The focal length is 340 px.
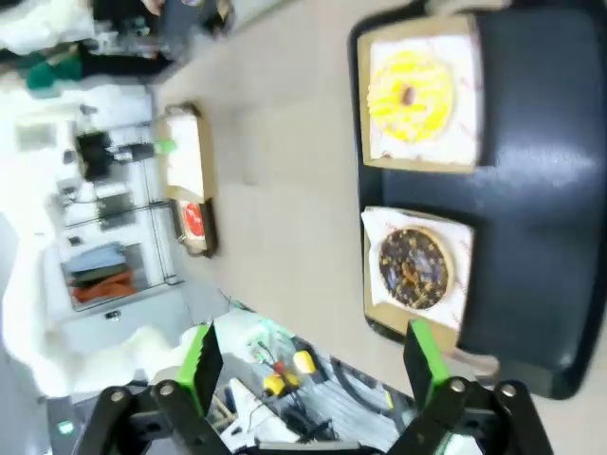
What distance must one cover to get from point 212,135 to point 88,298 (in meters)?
3.913

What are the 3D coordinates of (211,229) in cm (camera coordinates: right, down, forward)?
(-21.9, -1.6, 79.9)

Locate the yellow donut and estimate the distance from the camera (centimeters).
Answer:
(409, 95), 30.4 centimeters

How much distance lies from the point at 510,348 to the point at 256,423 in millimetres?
1081

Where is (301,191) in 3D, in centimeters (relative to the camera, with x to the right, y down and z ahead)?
(-0.5, -7.0, 52.9)

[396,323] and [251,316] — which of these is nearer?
[396,323]

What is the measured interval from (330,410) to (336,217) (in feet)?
2.150

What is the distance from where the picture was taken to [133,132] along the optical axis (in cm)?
375.2

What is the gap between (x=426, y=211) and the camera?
1.176ft

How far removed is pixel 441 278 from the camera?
32.7 cm

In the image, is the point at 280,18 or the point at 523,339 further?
the point at 280,18

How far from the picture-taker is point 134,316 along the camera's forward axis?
13.354ft

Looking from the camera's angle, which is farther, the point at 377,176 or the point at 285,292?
the point at 285,292

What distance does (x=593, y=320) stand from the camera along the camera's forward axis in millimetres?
226

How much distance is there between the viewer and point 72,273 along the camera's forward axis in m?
3.517

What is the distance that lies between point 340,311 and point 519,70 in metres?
0.415

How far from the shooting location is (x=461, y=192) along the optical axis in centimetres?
32.0

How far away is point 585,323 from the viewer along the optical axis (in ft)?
0.777
